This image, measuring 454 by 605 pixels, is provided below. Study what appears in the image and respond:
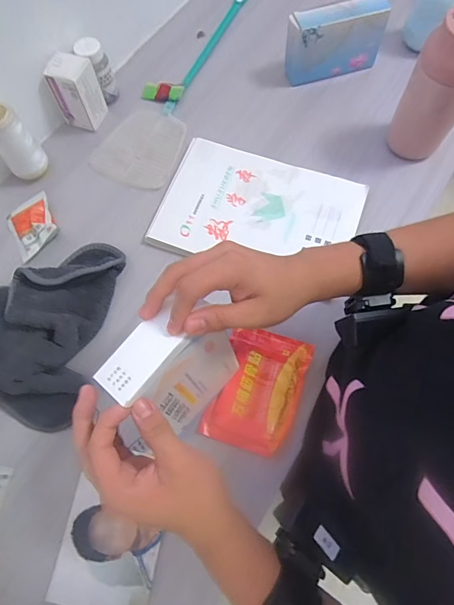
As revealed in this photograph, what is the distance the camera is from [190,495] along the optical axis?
0.274 m

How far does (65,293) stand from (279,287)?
296mm

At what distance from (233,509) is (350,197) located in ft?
1.354

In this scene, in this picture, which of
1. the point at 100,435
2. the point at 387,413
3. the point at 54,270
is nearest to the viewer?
the point at 100,435

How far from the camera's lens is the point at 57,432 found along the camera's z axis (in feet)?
1.439

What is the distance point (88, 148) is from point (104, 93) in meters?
0.088

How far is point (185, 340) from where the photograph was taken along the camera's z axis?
30.8 cm

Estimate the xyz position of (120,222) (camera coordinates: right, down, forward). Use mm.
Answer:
(-149, -111, 533)

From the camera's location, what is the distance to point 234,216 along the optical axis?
0.521 m

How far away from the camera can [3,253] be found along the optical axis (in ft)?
1.696

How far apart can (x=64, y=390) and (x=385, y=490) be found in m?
0.343

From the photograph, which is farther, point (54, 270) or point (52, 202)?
point (52, 202)

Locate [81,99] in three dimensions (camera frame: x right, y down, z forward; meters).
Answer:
(-0.204, -0.285, 0.538)

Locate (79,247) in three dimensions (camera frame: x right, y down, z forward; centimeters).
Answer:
(-19.8, -7.4, 51.5)

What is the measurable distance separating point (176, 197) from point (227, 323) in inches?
10.97

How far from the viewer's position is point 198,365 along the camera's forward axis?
0.359 meters

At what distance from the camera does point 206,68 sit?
0.622 m

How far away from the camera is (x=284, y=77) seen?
620mm

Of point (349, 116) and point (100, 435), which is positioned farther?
point (349, 116)

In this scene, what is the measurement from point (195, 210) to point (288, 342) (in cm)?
21.9

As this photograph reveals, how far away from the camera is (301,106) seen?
596mm

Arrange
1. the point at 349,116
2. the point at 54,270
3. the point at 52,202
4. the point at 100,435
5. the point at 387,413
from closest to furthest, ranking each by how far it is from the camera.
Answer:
the point at 100,435 < the point at 387,413 < the point at 54,270 < the point at 52,202 < the point at 349,116

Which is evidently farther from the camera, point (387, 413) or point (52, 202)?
point (52, 202)
